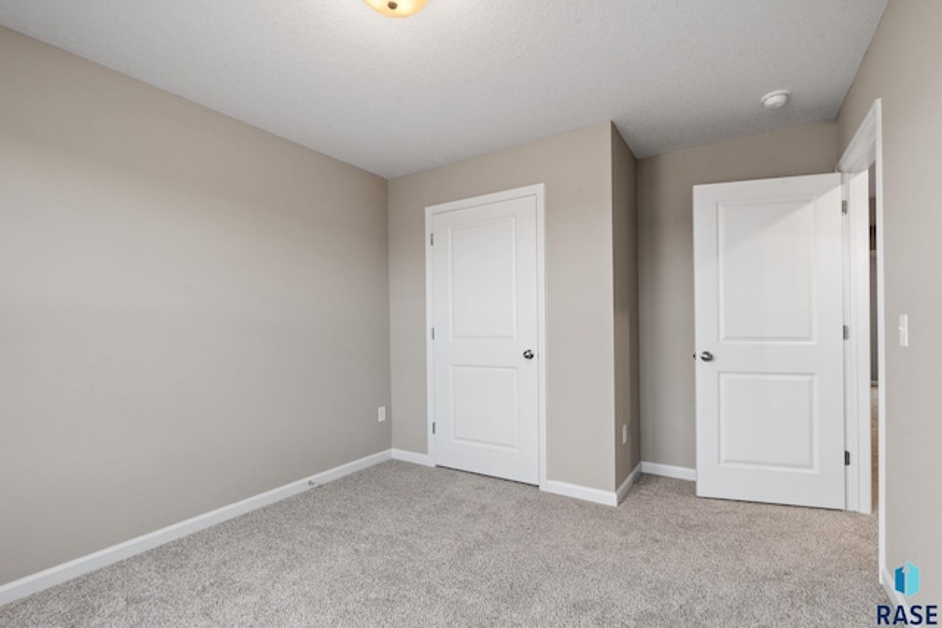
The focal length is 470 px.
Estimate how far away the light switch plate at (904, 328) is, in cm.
170.0
